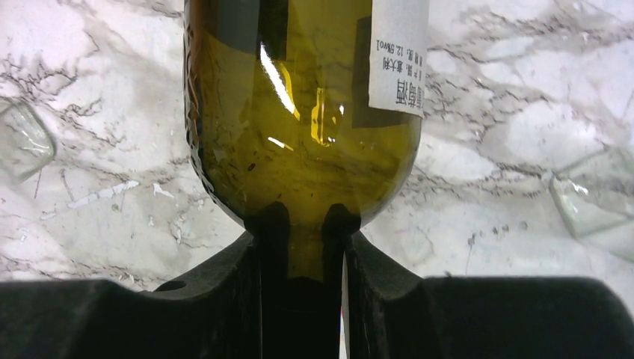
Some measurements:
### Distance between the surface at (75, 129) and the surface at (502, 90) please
The vector from the surface at (75, 129) to the surface at (502, 90) has a length of 30.7 cm.

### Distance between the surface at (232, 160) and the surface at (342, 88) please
The vector from the surface at (232, 160) to the surface at (342, 88) has a length of 3.8 cm.

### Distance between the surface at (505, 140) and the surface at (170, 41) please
The vector from the surface at (505, 140) to the surface at (170, 41) has a length of 24.2 cm.

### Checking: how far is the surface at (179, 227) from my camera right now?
In camera coordinates, the surface at (179, 227) has a depth of 24.5 cm.

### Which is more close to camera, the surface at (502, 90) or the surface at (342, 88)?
The surface at (502, 90) and the surface at (342, 88) differ in depth, and the closer of them is the surface at (342, 88).

